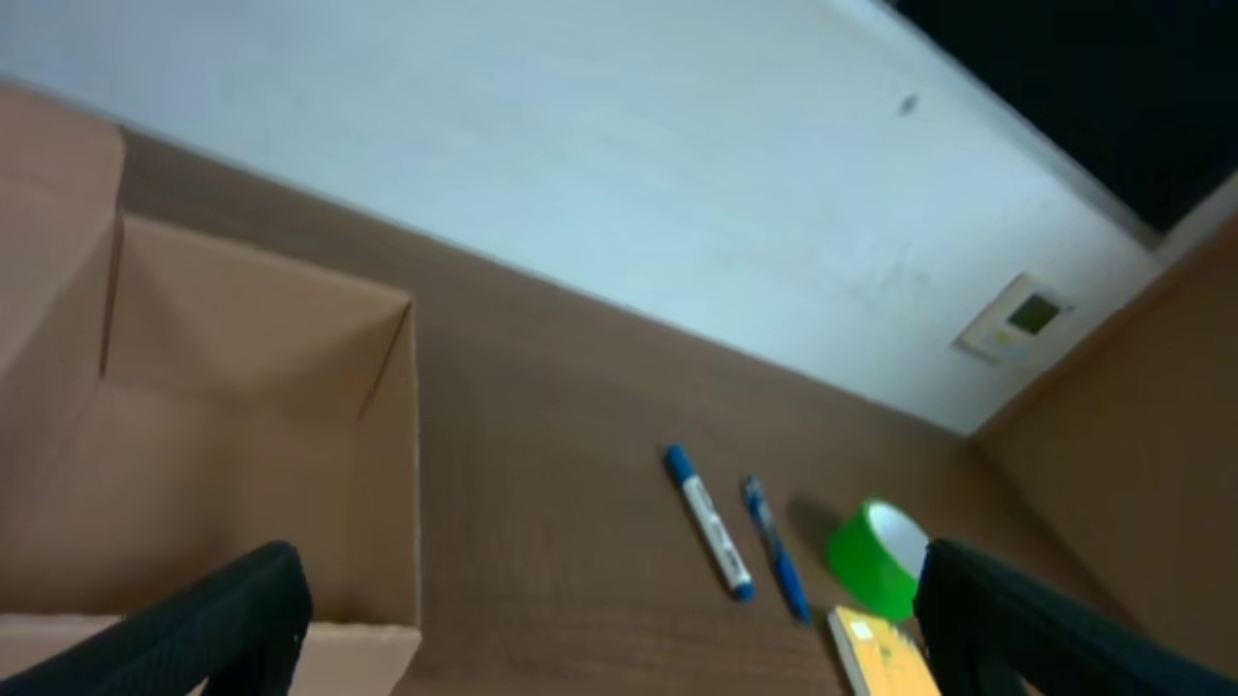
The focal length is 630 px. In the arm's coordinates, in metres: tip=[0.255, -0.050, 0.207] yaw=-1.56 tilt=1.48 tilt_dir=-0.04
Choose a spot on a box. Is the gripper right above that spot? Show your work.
Box: at (215, 445)
Going straight down, the gripper lands: below the image
Error right in the image ≈ -0.113 m
Error up in the image ≈ 0.183 m
Image right, in the arm's axes = (cos(yaw), sin(yaw)) = (cos(-1.56), sin(-1.56)) = (0.011, -1.000)
Image up, in the arm's axes = (-sin(yaw), cos(yaw)) = (1.000, 0.011)
Move = error right × image right + error up × image up = -0.113 × (0.011, -1.000) + 0.183 × (1.000, 0.011) = (0.182, 0.115) m
New position = tip + move = (0.255, -0.050) + (0.182, 0.115) = (0.437, 0.065) m
Length of the move = √(0.182² + 0.115²) = 0.215 m
Lined up (within 0.02 m)? 0.215 ≥ 0.02, so no
